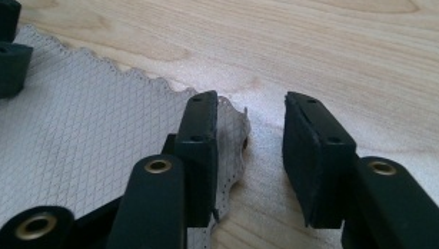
Q1. What is the Euclidean distance between the surface at (306, 89) and the cloth near (65, 145)? (in millimetres) Return JSON.
A1. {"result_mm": 92}

Q2. What is the distance between the camera and the cloth near (65, 145)? (in millimetres) Return JSON.
A2. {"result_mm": 112}

Q3. How far away does the surface at (306, 89) sit from the point where this was shot? (in millimetres) Return JSON.
A3. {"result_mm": 120}

Q4. Estimate, in the real 3D scene, the distance from the surface at (3, 33) to the surface at (52, 238). (in millimetres) Return JSON.
A4. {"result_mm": 129}

